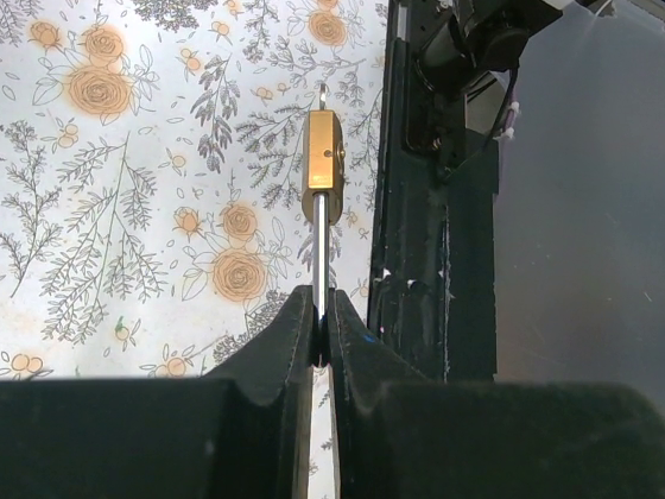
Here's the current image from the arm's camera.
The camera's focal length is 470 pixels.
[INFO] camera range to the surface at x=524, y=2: 35 centimeters.
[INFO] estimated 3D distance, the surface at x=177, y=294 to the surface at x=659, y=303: 53 centimeters.
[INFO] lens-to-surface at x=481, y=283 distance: 43 centimeters.
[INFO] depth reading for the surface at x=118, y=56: 35 centimeters.
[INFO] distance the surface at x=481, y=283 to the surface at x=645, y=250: 26 centimeters.
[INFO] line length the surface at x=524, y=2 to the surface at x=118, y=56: 31 centimeters.
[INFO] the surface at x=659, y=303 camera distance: 54 centimeters.
